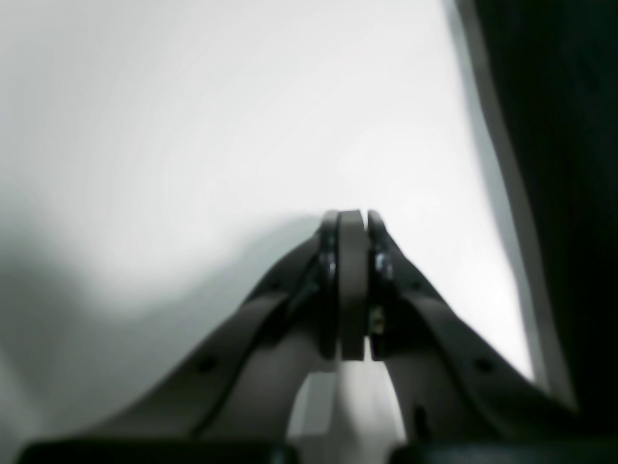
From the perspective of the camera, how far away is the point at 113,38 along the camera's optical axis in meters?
0.14

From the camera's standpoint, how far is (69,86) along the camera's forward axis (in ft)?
0.47

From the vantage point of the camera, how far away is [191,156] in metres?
0.14

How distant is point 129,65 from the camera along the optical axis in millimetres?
143

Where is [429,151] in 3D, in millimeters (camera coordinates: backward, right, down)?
(-130, 46, -31)

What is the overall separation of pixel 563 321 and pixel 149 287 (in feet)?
0.52

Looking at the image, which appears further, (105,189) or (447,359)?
(105,189)

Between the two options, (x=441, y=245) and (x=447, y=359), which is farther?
(x=441, y=245)

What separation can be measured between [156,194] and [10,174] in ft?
0.18

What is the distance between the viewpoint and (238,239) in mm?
132

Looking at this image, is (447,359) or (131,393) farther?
(131,393)

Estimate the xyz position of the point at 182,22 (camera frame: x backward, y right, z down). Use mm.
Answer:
(-143, -49, -82)

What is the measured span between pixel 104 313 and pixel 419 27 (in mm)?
162

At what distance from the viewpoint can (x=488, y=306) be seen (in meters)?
0.12

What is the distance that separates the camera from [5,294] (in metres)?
0.14

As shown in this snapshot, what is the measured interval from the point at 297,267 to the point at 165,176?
7.4 centimetres

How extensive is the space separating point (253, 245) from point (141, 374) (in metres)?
0.06

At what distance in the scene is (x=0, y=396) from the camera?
0.14m

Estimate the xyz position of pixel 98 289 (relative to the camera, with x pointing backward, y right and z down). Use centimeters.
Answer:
(-13.5, -7.6, 2.1)

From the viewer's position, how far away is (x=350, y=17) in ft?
0.45
